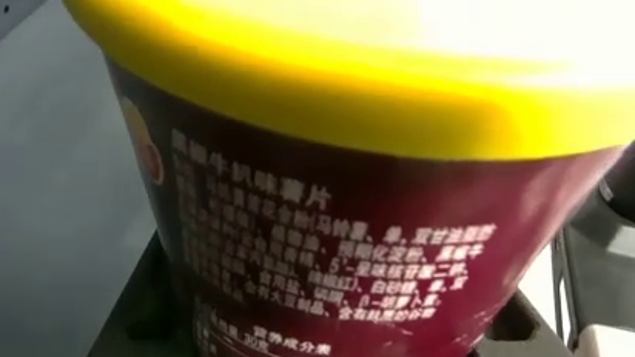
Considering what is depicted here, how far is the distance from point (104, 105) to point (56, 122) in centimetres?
3.2

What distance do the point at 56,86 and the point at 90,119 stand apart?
44 millimetres

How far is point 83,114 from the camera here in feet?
1.021

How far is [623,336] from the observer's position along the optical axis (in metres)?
0.422

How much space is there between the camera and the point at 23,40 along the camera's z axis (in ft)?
1.175

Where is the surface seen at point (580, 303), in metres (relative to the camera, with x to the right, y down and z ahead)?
(0.224, 0.109, 0.448)

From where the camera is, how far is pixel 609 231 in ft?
1.621

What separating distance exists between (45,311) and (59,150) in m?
0.107

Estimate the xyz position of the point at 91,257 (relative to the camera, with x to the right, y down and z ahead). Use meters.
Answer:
(-0.113, 0.040, 0.242)

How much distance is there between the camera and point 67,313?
0.221m

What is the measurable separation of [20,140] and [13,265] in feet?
0.298

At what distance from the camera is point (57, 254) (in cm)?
23.9

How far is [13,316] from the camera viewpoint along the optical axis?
0.215m

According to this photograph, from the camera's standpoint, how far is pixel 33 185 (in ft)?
0.872

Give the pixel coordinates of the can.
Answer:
(349, 231)
